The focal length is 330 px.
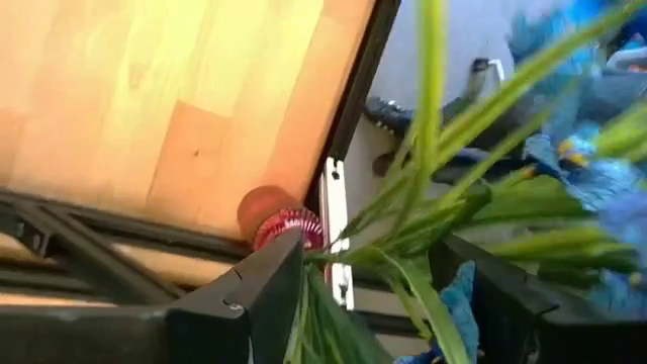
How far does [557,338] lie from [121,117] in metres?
0.32

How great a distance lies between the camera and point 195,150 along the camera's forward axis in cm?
30.3

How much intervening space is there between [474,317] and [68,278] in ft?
1.02

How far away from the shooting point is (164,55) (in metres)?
0.28

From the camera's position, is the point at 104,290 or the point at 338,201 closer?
the point at 104,290

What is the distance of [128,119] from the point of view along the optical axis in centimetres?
27.7

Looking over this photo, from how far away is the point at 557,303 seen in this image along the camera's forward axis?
0.201 feet

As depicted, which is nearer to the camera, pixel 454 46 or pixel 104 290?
pixel 104 290

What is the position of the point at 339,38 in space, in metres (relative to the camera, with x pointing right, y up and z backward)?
(0.013, 0.149, -0.330)

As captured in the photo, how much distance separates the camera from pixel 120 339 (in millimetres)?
35

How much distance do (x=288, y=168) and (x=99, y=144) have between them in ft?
0.55

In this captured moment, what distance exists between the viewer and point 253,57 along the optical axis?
303mm

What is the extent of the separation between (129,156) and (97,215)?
0.184ft

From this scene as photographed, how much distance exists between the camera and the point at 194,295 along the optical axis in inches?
2.44

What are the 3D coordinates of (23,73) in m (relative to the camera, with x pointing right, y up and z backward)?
(-0.227, 0.084, -0.243)

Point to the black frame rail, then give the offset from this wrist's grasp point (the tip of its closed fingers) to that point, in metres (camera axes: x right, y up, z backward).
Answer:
(349, 112), offset (0.013, 0.094, -0.230)

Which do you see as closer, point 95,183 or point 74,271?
point 74,271

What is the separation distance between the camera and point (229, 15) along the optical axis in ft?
0.94
